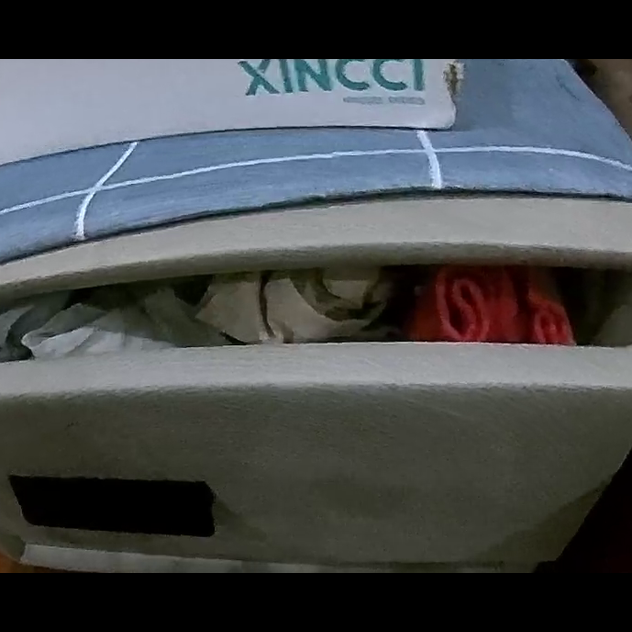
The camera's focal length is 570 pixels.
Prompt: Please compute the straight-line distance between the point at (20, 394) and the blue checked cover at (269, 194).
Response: around 4.5in

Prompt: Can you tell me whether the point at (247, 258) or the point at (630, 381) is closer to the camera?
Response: the point at (630, 381)

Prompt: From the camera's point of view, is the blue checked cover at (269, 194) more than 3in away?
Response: yes

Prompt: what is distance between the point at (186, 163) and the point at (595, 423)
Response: around 6.9in

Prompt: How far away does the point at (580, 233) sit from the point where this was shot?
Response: around 6.8in

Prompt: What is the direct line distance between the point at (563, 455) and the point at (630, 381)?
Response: around 1.6in

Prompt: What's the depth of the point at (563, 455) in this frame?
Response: around 7.3in

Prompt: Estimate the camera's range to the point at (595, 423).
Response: around 6.7in

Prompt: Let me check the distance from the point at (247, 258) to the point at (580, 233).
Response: around 4.3in

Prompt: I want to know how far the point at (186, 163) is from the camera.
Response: around 8.5in

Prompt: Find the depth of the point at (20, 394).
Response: around 7.3in

